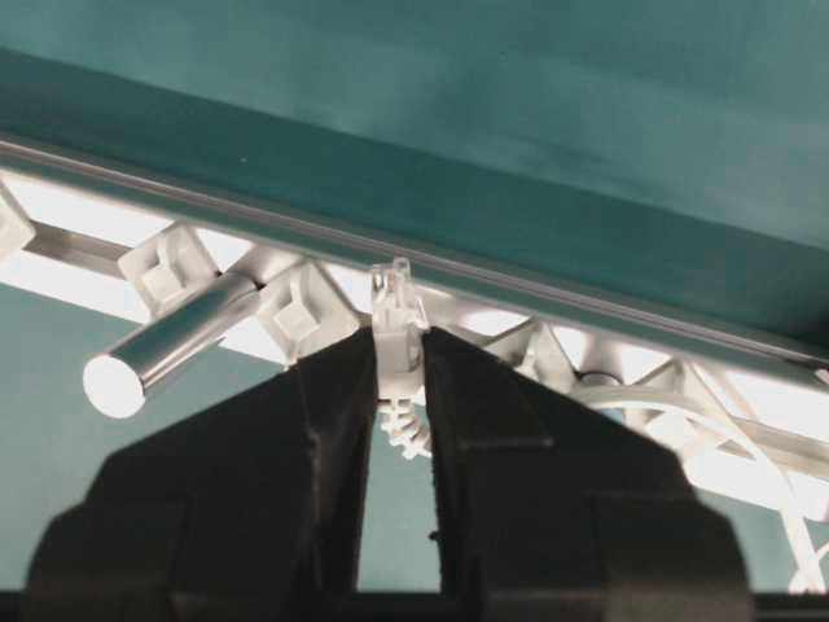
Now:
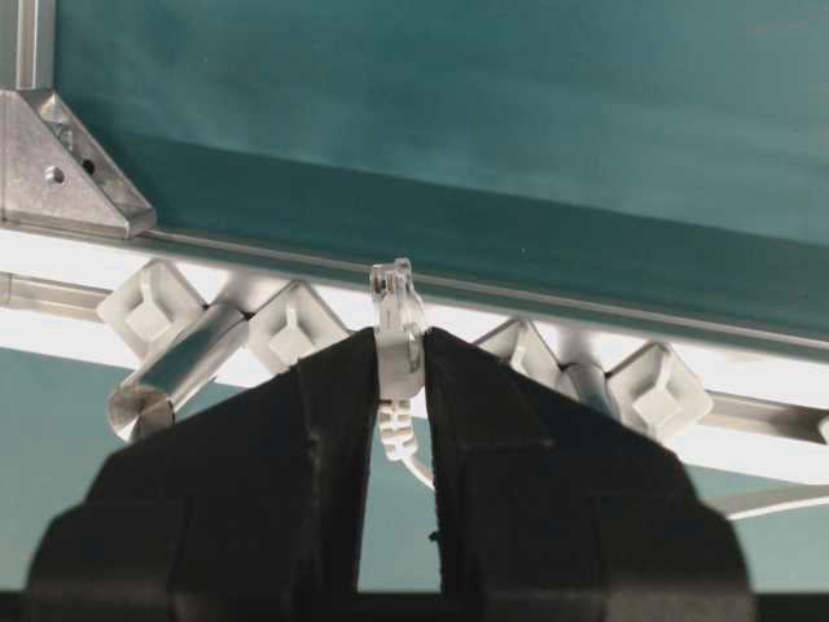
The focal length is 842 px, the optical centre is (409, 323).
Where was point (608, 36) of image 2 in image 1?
out of view
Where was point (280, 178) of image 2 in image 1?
[22, 74]
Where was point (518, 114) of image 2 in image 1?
[223, 22]
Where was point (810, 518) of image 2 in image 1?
hidden
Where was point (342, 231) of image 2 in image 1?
[79, 130]
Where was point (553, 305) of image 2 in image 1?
[231, 214]
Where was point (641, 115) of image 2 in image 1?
[335, 29]
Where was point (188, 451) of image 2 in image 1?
on the gripper
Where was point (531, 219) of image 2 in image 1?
[242, 129]
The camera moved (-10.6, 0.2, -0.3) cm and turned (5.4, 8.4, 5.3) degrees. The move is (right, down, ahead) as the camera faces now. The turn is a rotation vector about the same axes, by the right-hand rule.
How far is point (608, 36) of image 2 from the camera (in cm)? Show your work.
Match in image 1: out of view, so can't triangulate
Estimated depth ≈ 19.4 cm
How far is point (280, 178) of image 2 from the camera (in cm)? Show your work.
Match in image 1: (22, 74)
Lens distortion: small
With the camera's turn undone = (22, 74) rotated by (-5.4, -8.4, -5.3) degrees = (-148, 186)
Parallax in x = -148 - 280 = -428 px
Pixels from centre = -148 - 409 = -557 px
Depth = (focal length * move right - pixels from centre * move ahead) / parallax = (842 * (-10.6) - (-557) * (-0.3)) / (-428) = (-8925.2 - 167.1) / (-428) = -9092.3 / (-428) = 21.2 cm
